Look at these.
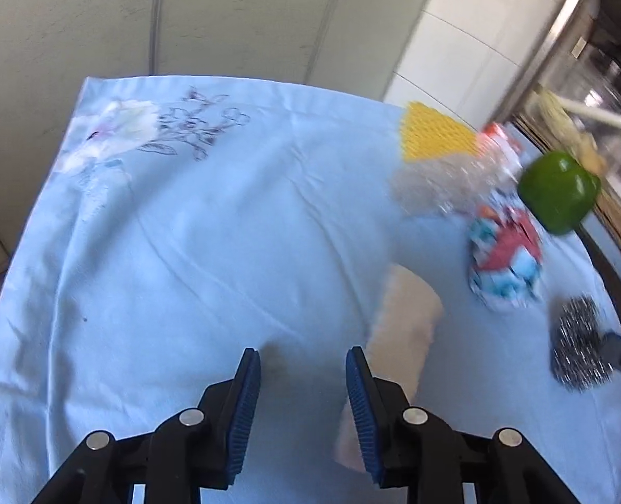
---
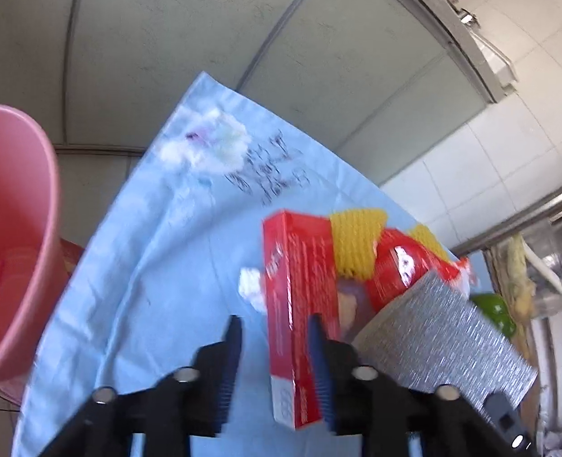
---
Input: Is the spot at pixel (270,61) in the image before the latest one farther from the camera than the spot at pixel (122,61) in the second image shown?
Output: yes
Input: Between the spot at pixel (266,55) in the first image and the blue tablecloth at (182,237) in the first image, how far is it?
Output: 62.6 centimetres
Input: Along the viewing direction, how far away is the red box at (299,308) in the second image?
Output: 15.3 centimetres
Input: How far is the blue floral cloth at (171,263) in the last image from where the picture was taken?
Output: 16.2 centimetres
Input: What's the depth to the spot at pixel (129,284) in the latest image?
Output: 14.1 centimetres
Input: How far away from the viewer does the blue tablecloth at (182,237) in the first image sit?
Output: 15.0 centimetres
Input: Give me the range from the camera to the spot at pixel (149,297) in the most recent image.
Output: 14.5 centimetres
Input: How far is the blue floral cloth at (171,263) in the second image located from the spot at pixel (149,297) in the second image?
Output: 2.7 centimetres
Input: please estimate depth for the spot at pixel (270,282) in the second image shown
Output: 16.2 centimetres
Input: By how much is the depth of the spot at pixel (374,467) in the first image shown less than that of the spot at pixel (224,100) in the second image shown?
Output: 18.6 centimetres
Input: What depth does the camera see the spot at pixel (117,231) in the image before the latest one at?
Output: 13.9 centimetres
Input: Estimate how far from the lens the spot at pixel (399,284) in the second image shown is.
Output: 21.1 centimetres
